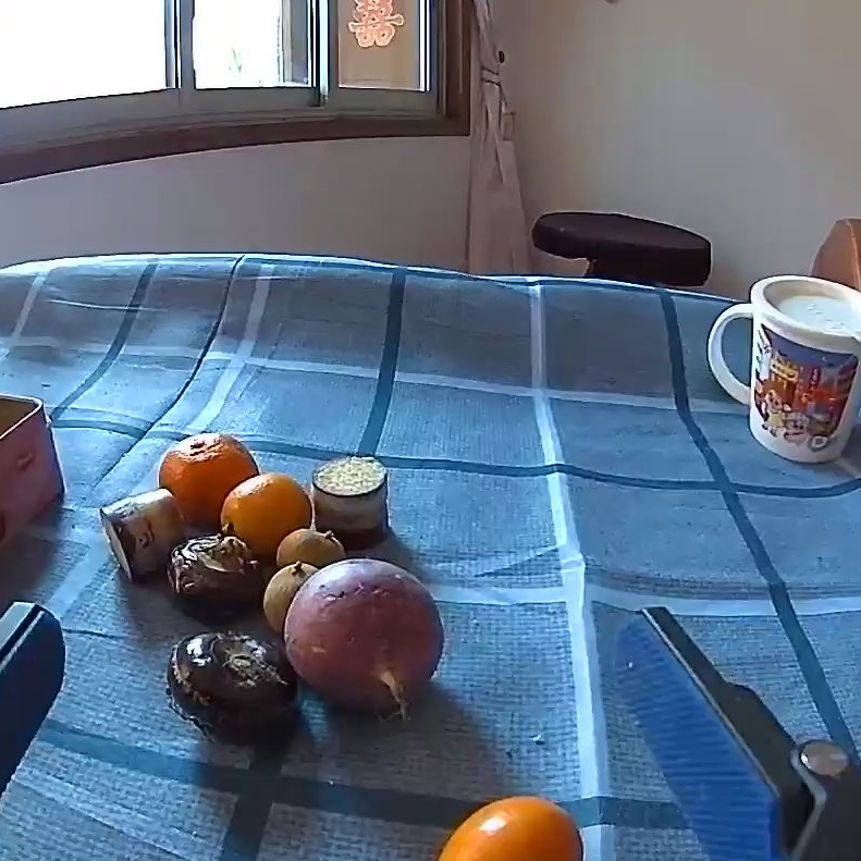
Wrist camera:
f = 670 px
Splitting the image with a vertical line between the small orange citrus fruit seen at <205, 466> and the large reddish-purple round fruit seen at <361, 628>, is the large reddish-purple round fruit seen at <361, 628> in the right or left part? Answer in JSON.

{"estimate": "right"}

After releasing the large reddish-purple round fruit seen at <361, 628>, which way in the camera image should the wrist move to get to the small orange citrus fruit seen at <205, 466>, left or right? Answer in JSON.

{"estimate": "left"}

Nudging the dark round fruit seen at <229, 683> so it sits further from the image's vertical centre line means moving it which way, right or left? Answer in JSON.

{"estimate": "left"}

